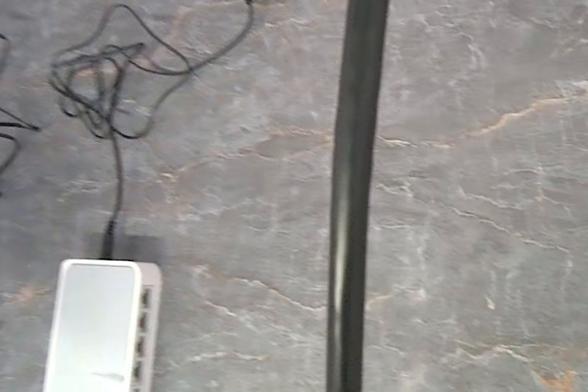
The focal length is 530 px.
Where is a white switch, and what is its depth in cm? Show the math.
Pixel: (98, 346)
Edge pixels: (49, 341), (155, 354)
Size in the image = sqrt((155 - 49)^2 + (354 - 341)^2) = 107 px
True size ≈ 7.6 cm
Depth = focal length * true size / size in the image = 530 * 7.6 / 107 = 37.6 cm
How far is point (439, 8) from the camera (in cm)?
33.7
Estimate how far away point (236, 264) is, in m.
0.352
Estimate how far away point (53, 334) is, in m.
0.367
